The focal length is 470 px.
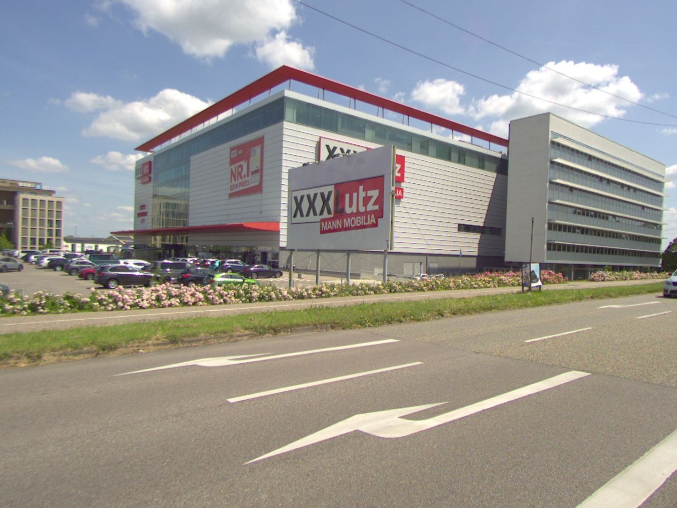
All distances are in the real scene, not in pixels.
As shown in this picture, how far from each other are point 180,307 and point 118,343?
199 inches

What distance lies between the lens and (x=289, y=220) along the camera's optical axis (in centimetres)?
2516

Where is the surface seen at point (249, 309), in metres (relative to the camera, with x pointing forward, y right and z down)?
(12.05, -2.29, 1.37)

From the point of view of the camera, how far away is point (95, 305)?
39.2 feet

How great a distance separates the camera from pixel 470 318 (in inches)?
466

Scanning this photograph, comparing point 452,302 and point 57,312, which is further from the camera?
point 452,302

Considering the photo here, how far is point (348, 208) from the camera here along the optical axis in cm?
2116

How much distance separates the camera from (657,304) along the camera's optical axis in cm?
1554

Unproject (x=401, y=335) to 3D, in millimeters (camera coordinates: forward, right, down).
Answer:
(9199, 1254, 1555)

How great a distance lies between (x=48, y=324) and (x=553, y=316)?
11774 mm

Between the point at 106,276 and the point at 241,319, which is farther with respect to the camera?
the point at 106,276

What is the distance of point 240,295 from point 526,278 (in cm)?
1088

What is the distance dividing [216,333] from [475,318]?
6599 mm

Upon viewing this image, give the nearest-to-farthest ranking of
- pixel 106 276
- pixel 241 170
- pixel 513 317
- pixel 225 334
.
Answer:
pixel 225 334
pixel 513 317
pixel 106 276
pixel 241 170

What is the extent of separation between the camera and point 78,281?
4031 centimetres

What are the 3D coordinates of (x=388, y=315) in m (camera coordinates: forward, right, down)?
(11.28, 1.22, 1.43)

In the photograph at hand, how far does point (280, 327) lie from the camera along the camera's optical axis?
9.39m

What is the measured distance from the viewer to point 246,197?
73284 millimetres

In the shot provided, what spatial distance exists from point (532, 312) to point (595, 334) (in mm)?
3948

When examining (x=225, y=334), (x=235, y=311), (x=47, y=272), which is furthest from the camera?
(x=47, y=272)

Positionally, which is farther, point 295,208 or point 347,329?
point 295,208

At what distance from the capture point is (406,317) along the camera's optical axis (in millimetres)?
11531

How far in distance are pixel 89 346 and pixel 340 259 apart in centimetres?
6509
